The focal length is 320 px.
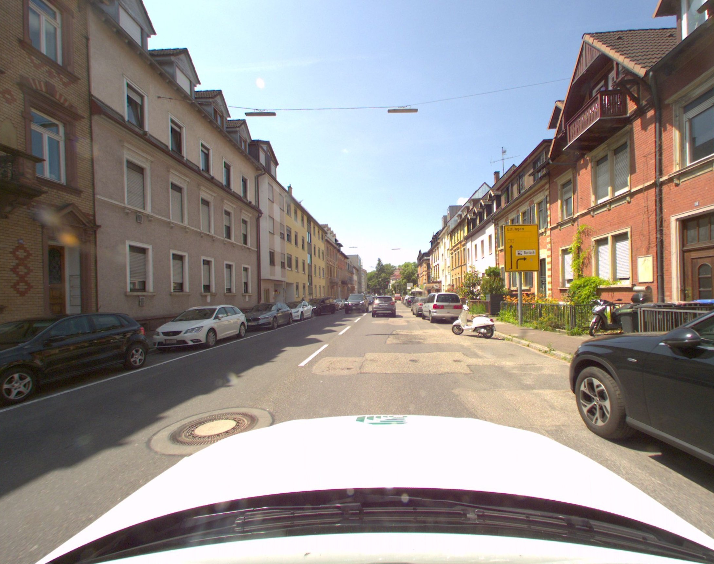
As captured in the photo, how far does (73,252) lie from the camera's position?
11.3 meters

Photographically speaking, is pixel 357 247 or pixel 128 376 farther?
pixel 357 247

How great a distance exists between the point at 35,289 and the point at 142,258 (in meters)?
4.34

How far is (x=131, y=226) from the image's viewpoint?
13190 mm

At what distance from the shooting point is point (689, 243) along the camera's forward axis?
8.95 m

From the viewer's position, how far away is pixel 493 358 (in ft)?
24.5

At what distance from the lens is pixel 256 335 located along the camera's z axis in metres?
14.6

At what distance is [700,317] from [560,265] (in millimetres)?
15433

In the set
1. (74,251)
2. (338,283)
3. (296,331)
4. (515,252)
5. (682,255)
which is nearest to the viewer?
(682,255)

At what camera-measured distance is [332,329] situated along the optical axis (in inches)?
606

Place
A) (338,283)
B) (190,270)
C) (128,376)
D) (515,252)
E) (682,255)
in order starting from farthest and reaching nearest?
(338,283) > (190,270) > (515,252) > (682,255) > (128,376)

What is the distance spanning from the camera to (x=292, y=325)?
19670mm

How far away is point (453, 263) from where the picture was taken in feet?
146

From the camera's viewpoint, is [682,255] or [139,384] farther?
[682,255]

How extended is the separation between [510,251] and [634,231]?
419cm

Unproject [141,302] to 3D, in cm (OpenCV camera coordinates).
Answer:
(-867, 84, 1341)

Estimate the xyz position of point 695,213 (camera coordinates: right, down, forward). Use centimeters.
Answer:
(959, -192, 842)

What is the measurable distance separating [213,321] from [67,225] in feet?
16.6

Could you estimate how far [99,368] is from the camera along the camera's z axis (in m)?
7.15

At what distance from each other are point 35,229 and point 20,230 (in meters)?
0.41

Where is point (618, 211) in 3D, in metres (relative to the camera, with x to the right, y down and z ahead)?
(9.81, -2.60, 11.33)

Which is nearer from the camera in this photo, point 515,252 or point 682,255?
point 682,255

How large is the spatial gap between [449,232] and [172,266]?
121 feet
